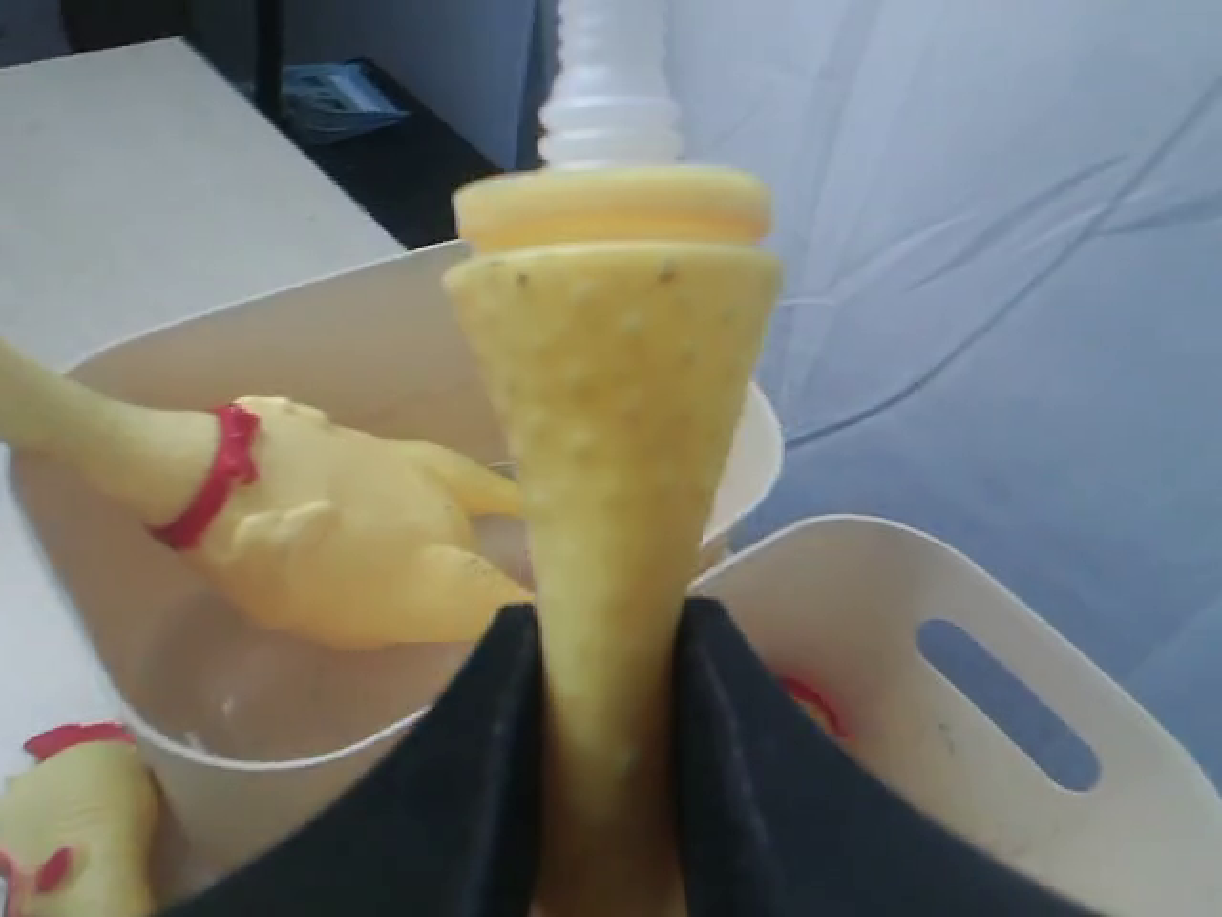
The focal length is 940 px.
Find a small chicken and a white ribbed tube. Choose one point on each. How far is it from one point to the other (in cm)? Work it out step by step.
Small chicken: pixel (333, 530), depth ≈ 33.2 cm
White ribbed tube: pixel (608, 113), depth ≈ 9.7 cm
Difference in the image plane ≈ 12.0 cm
Depth difference = 33.2 - 9.7 = 23.5 cm
Distance = √(difference in the image plane² + depth difference²) = √(12.0² + 23.5²) = 26.4 cm
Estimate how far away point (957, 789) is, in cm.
35.3
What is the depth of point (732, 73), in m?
0.553
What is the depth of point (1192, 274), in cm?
40.3
